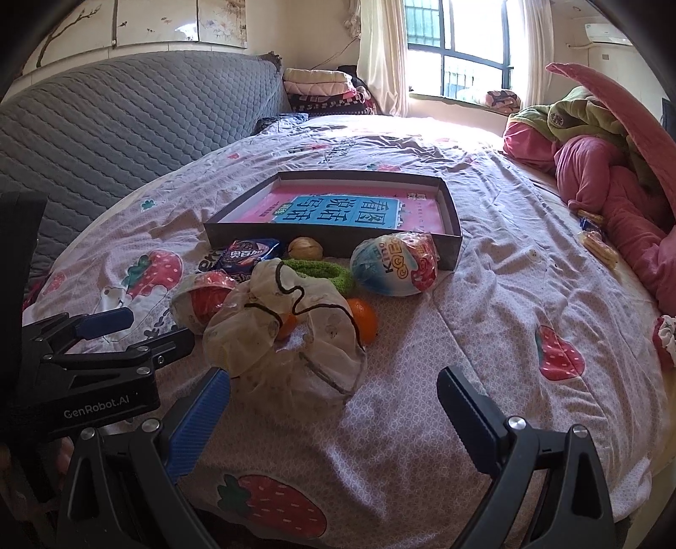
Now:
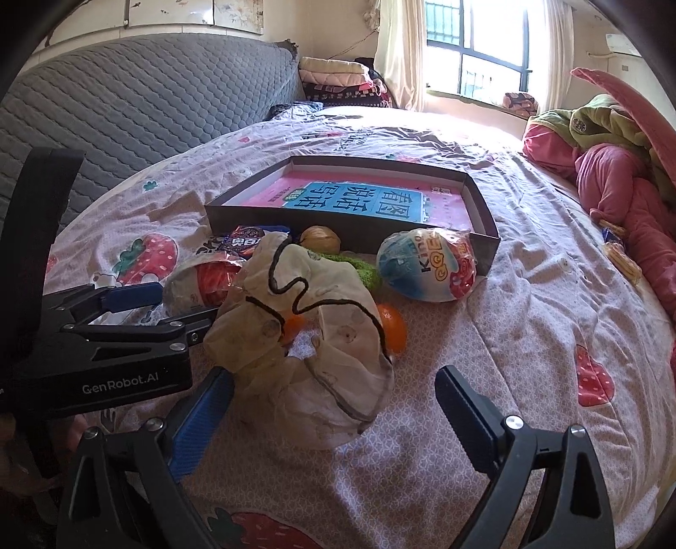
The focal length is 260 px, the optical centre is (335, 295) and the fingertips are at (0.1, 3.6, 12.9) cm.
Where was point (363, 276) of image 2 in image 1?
[338, 284]
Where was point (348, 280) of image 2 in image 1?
[330, 291]
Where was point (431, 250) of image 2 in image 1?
[392, 254]
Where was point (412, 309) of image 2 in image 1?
[384, 302]
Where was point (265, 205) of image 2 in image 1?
[256, 221]
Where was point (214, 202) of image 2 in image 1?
[211, 220]
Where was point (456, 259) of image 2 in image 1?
[414, 259]
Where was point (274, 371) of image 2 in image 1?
[273, 362]
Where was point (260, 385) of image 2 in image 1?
[260, 374]
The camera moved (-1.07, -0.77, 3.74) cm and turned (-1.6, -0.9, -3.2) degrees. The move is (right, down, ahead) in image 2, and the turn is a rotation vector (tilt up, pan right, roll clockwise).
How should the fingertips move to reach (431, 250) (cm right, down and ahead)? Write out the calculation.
Same point in image 1: (392, 254)
Lens distortion: too large to triangulate
Estimated depth ≈ 15.3 cm
Right of the camera ≈ 6.0 cm
Down from the camera ≈ -2.8 cm
From the fingertips = (right, down, depth) - fingertips = (6.0, -2.8, 15.3) - (0.1, 3.6, 12.9) = (5.9, -6.4, 2.4) cm
Between the fingers? no
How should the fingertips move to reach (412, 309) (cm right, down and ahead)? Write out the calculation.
Same point in image 1: (384, 302)
Lens distortion: too large to triangulate
Estimated depth ≈ 17.8 cm
Right of the camera = (x - centre x) × depth / focal length = (412 - 335) × 17.8 / 260 = 5.3 cm
Down from the camera = (y - centre y) × depth / focal length = (309 - 295) × 17.8 / 260 = 1.0 cm
From the fingertips = (right, down, depth) - fingertips = (5.3, 1.0, 17.8) - (0.1, 3.6, 12.9) = (5.2, -2.6, 4.9) cm
Between the fingers? no
